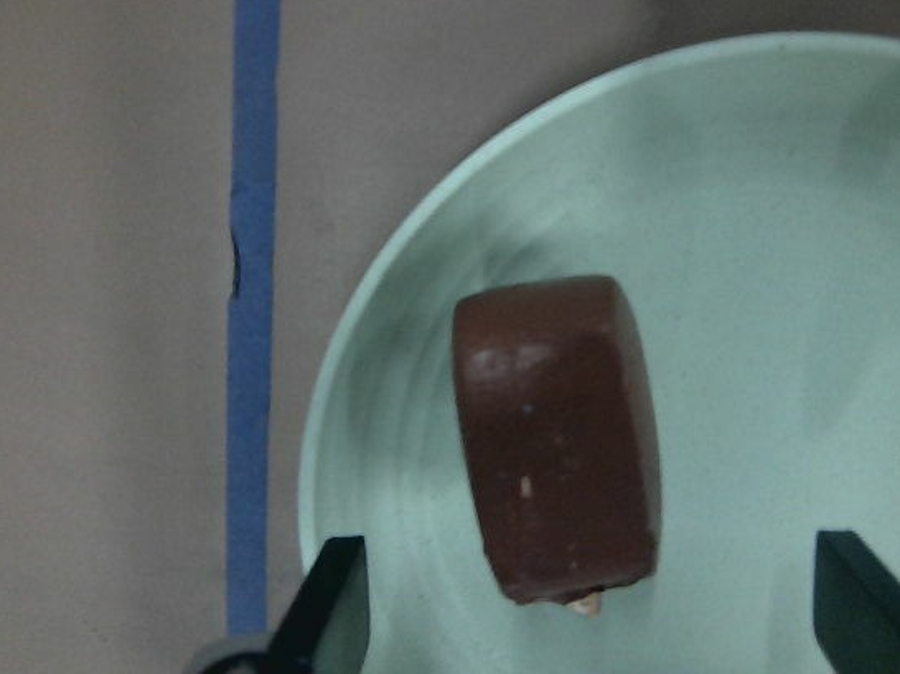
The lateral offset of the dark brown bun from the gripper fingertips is 0.3 in to the left.
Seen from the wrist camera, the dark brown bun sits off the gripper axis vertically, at 1.1 in up.
